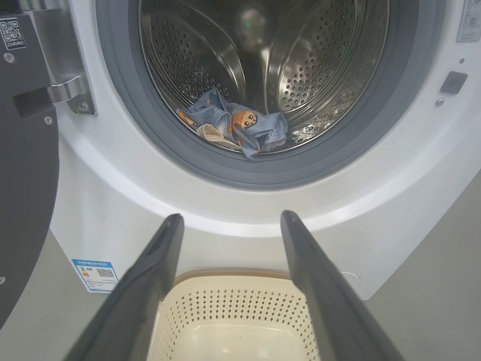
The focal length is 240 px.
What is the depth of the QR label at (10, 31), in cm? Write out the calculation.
True size ~ 1.9 cm
Edge pixels: (6, 18), (16, 48)
Apparent size = sqrt((16 - 6)**2 + (48 - 18)**2) = 32 px
Distance = focal length * true size / apparent size = 240 * 1.9 / 32 = 14.2 cm
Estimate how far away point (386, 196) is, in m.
0.322
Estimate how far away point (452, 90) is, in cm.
25.2
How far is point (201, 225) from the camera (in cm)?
34.7
